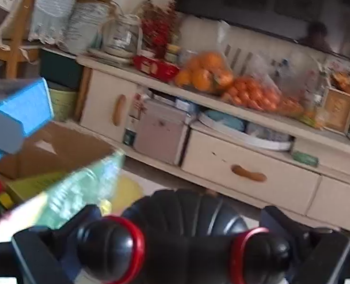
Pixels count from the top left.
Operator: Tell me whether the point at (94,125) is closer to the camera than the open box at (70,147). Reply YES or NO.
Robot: NO
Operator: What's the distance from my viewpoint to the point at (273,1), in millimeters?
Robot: 1352 millimeters
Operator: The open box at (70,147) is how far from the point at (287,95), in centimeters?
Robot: 111.4 centimeters
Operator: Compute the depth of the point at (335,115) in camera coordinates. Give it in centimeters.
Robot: 126.2 centimeters
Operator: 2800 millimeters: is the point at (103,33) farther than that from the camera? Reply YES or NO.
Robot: NO
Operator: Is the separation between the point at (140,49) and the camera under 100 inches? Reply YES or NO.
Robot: YES
